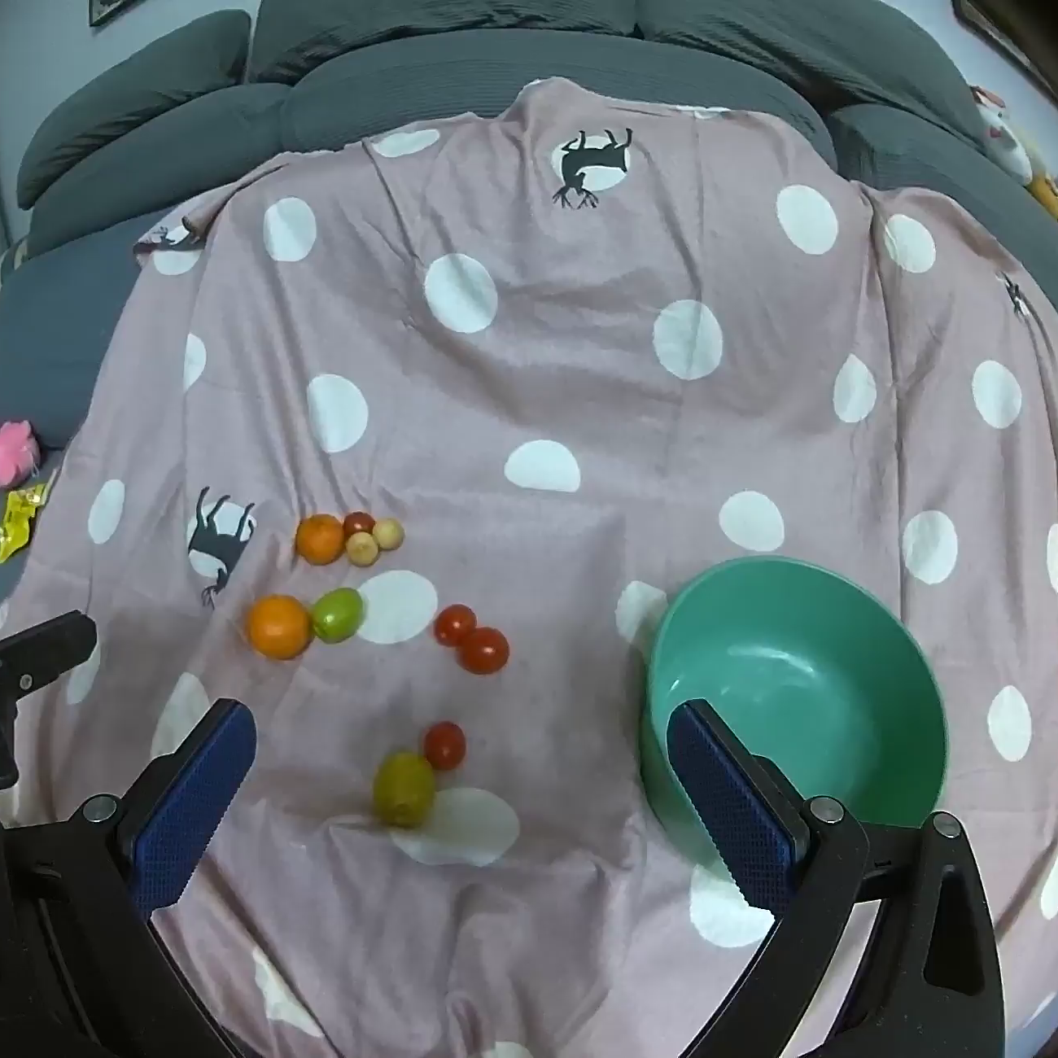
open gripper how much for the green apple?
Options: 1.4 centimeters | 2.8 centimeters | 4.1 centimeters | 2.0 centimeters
4.1 centimeters
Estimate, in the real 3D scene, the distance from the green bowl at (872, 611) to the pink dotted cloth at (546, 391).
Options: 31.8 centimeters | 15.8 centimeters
31.8 centimeters
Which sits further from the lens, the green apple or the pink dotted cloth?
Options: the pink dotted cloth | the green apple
the pink dotted cloth
